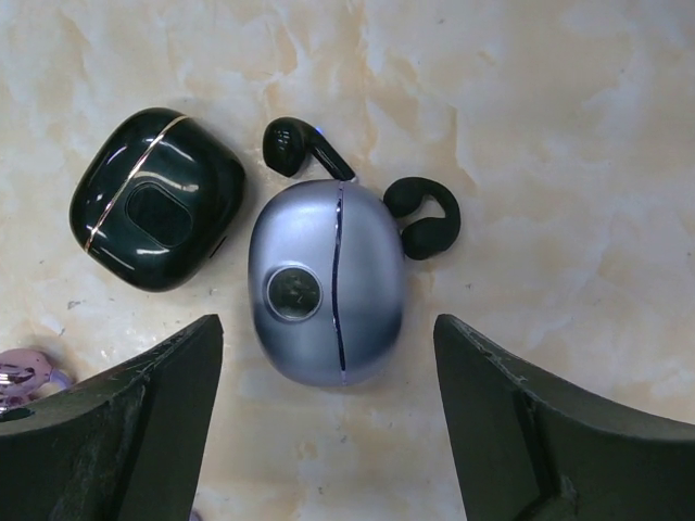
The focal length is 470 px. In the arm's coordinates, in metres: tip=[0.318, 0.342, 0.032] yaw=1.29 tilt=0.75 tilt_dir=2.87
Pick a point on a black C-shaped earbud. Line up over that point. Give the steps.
Black C-shaped earbud: pixel (421, 212)
Going straight down, the gripper lands at: (327, 328)
Gap right in the image ≈ 0.030 m
Gap up in the image ≈ 0.037 m
Image right, in the arm's axes = (cos(yaw), sin(yaw)) = (cos(1.29), sin(1.29)) = (0.277, 0.961)
Image up, in the arm's axes = (-sin(yaw), cos(yaw)) = (-0.961, 0.277)
Move = gap right * image right + gap up * image up = 0.030 * (0.277, 0.961) + 0.037 * (-0.961, 0.277) = (-0.027, 0.039) m
Target = tip + move = (0.318, 0.342) + (-0.027, 0.039) = (0.291, 0.381) m
Length of the move = sqrt((-0.027)^2 + 0.039^2) = 0.047 m
Lined up already (within 0.02 m)? 0.047 >= 0.02, so no
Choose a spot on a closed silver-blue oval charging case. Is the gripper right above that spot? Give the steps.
Closed silver-blue oval charging case: pixel (325, 281)
Going straight down, the gripper lands at: (327, 328)
Gap right in the image ≈ -0.001 m
Gap up in the image ≈ 0.016 m
Image right, in the arm's axes = (cos(yaw), sin(yaw)) = (cos(1.29), sin(1.29)) = (0.277, 0.961)
Image up, in the arm's axes = (-sin(yaw), cos(yaw)) = (-0.961, 0.277)
Move = gap right * image right + gap up * image up = -0.001 * (0.277, 0.961) + 0.016 * (-0.961, 0.277) = (-0.016, 0.003) m
Target = tip + move = (0.318, 0.342) + (-0.016, 0.003) = (0.302, 0.345) m
Length of the move = sqrt((-0.016)^2 + 0.003^2) = 0.016 m
Lined up (within 0.02 m)? 0.016 < 0.02, so yes
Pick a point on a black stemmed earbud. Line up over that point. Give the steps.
Black stemmed earbud: pixel (303, 148)
Going straight down, the gripper lands at: (327, 328)
Gap right in the image ≈ -0.008 m
Gap up in the image ≈ 0.056 m
Image right, in the arm's axes = (cos(yaw), sin(yaw)) = (cos(1.29), sin(1.29)) = (0.277, 0.961)
Image up, in the arm's axes = (-sin(yaw), cos(yaw)) = (-0.961, 0.277)
Move = gap right * image right + gap up * image up = -0.008 * (0.277, 0.961) + 0.056 * (-0.961, 0.277) = (-0.056, 0.008) m
Target = tip + move = (0.318, 0.342) + (-0.056, 0.008) = (0.262, 0.350) m
Length of the move = sqrt((-0.056)^2 + 0.008^2) = 0.057 m
Lined up already (within 0.02 m)? 0.057 >= 0.02, so no
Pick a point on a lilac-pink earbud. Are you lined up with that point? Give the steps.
Lilac-pink earbud: pixel (21, 375)
Going straight down, the gripper lands at: (327, 328)
Gap right in the image ≈ -0.104 m
Gap up in the image ≈ -0.019 m
Image right, in the arm's axes = (cos(yaw), sin(yaw)) = (cos(1.29), sin(1.29)) = (0.277, 0.961)
Image up, in the arm's axes = (-sin(yaw), cos(yaw)) = (-0.961, 0.277)
Move = gap right * image right + gap up * image up = -0.104 * (0.277, 0.961) + (-0.019) * (-0.961, 0.277) = (-0.011, -0.105) m
Target = tip + move = (0.318, 0.342) + (-0.011, -0.105) = (0.307, 0.237) m
Length of the move = sqrt((-0.011)^2 + (-0.105)^2) = 0.106 m
Lined up (within 0.02 m)? 0.106 >= 0.02, so no
